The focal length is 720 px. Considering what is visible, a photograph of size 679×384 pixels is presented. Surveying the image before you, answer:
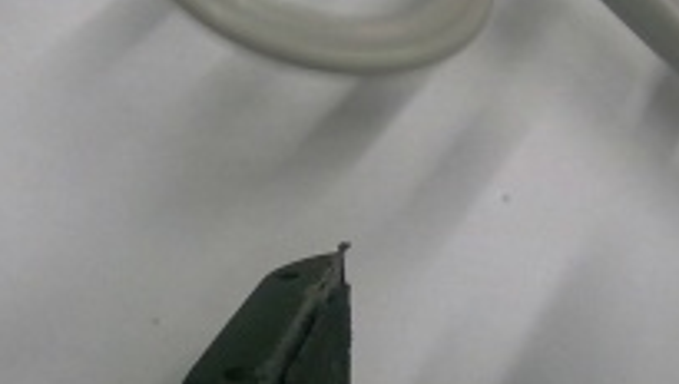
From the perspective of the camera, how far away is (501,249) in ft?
0.485

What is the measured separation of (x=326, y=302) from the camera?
0.091 meters

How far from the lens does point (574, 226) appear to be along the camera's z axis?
151 mm

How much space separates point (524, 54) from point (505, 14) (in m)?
0.013

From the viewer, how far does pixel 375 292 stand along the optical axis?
14.3cm

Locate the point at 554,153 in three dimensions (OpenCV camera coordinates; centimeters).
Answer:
(4.9, -0.9, 16.1)

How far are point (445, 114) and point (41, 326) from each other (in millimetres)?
92

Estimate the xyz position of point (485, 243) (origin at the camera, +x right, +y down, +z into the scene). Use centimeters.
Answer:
(3.1, 1.1, 14.9)

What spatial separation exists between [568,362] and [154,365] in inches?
3.05

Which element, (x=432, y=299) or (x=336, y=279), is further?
(x=432, y=299)

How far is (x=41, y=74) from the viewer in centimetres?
17.1

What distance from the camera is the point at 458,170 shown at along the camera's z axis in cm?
15.8

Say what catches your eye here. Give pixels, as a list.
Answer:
- hook (326, 31)

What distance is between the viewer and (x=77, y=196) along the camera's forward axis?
0.155 m

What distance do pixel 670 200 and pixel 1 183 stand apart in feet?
0.459

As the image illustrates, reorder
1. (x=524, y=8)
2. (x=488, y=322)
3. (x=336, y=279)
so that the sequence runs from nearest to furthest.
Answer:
1. (x=336, y=279)
2. (x=488, y=322)
3. (x=524, y=8)

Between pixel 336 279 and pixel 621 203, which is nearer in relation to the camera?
pixel 336 279

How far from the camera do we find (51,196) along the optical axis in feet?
0.508
